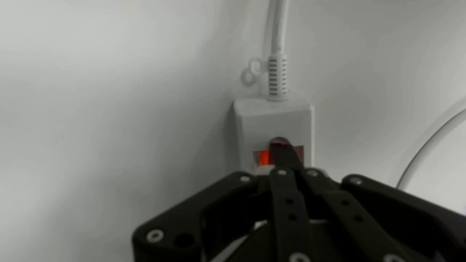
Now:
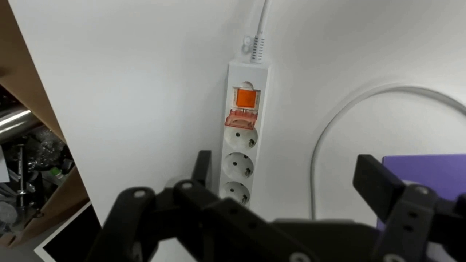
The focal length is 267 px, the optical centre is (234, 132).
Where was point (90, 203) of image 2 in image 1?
out of view
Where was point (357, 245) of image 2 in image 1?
on the gripper
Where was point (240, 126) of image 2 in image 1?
hidden
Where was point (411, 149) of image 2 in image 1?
out of view
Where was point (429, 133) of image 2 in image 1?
out of view
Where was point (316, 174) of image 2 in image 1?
hidden
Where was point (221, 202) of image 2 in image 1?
on the gripper
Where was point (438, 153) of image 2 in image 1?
out of view
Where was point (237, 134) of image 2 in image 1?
hidden
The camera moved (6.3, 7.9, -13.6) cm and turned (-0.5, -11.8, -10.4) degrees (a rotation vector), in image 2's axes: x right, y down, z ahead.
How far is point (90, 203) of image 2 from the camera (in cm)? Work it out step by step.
Match in image 1: out of view, so can't triangulate
Depth by eye ≈ 102.1 cm
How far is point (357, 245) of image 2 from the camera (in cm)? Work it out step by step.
Match in image 1: it moves with the camera, so can't triangulate
Depth by eye ≈ 8.5 cm
